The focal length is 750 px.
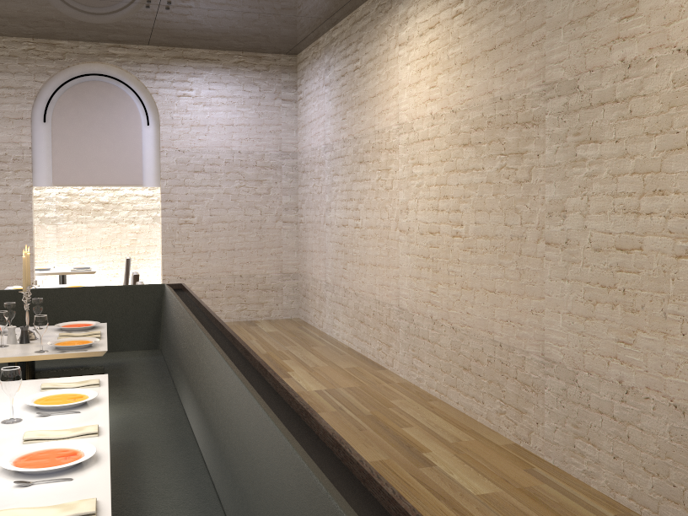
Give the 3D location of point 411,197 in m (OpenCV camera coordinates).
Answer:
(0.63, -0.56, 6.90)

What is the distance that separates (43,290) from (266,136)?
518cm

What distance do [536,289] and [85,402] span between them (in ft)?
9.44

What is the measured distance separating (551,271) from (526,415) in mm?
1055

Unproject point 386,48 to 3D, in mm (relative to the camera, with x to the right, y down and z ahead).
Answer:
(427, -2101, 7407)

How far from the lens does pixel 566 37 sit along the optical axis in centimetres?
450

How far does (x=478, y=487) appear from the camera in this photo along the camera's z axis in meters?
4.45

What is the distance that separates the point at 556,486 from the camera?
4.44 meters

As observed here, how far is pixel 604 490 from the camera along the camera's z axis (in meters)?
4.31

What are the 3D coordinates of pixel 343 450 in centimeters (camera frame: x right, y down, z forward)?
(0, 55, 217)

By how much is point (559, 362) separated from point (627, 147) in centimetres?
146

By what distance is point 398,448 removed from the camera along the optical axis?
518 centimetres

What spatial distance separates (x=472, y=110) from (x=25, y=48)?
6.74m

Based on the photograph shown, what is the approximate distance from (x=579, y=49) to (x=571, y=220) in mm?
1028

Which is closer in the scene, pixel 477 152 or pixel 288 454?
pixel 288 454

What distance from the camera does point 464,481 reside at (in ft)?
15.0

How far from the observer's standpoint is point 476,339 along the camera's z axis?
18.9 ft

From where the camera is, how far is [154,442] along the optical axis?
396 cm

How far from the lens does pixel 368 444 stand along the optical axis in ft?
17.3

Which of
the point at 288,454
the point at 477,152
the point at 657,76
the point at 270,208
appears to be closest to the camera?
the point at 288,454

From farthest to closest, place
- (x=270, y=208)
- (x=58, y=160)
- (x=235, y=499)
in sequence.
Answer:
(x=270, y=208) > (x=58, y=160) > (x=235, y=499)

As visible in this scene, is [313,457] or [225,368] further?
[225,368]

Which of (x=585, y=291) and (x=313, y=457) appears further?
(x=585, y=291)
